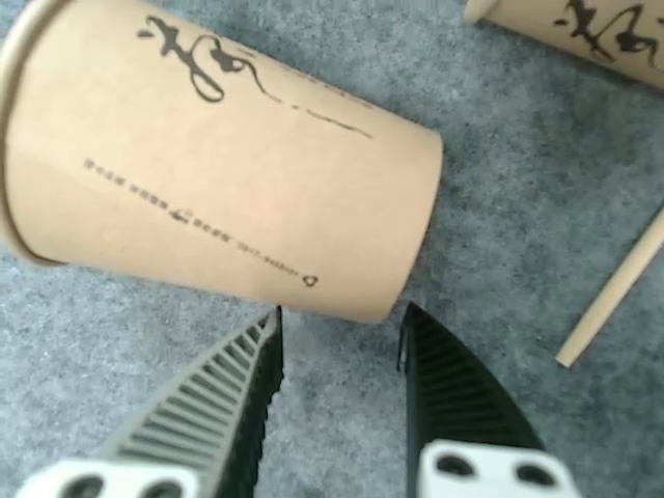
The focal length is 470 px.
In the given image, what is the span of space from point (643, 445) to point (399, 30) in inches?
6.01

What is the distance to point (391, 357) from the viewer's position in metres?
0.152

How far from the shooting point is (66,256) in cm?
10.5

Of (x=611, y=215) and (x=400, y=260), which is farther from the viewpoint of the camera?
(x=611, y=215)

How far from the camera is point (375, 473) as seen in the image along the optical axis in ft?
0.496

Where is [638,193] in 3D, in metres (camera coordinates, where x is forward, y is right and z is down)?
(0.147, 0.096, -0.017)

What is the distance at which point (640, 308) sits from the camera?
14.6 centimetres

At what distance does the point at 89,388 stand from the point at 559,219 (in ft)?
0.541

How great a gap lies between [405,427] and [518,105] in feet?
0.359

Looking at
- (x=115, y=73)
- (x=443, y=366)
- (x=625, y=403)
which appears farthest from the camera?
(x=625, y=403)

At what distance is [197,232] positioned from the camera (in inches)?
3.74

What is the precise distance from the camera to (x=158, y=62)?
3.60 inches

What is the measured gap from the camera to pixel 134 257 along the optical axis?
3.97 inches

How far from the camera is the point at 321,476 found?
0.500 ft

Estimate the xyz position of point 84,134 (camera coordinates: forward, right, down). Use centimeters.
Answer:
(8.9, -4.6, -2.2)

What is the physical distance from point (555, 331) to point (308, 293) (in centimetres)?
9.0

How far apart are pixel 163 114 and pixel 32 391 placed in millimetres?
125

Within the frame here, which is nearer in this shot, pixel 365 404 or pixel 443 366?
pixel 443 366

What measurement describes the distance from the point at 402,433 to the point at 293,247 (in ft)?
0.283

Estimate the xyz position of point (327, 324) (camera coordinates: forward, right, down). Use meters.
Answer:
(0.154, -0.001, 0.025)

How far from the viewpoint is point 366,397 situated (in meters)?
0.152

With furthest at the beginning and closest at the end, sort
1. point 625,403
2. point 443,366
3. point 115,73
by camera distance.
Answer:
1. point 625,403
2. point 443,366
3. point 115,73

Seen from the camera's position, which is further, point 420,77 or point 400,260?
point 420,77
